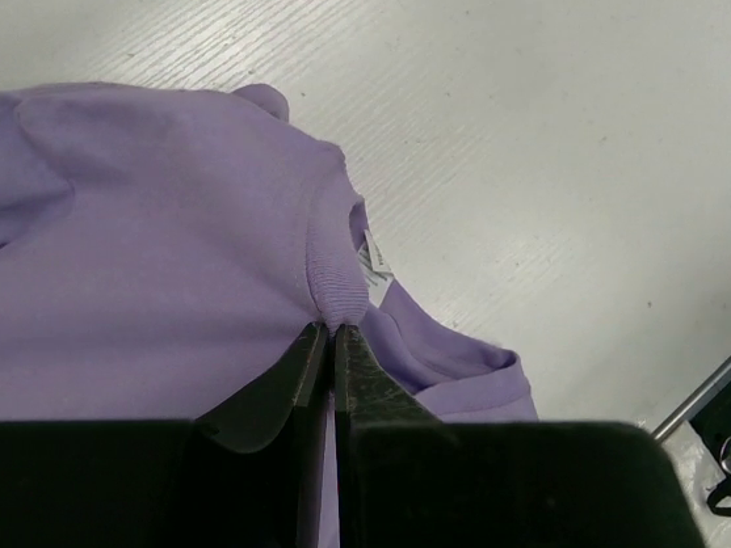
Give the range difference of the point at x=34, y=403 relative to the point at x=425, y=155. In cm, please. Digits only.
-6.8
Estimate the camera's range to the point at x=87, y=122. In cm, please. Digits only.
21.1
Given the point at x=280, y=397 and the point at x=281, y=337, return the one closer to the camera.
point at x=280, y=397
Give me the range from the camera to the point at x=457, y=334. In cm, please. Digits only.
29.7
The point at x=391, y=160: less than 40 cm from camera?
Yes.
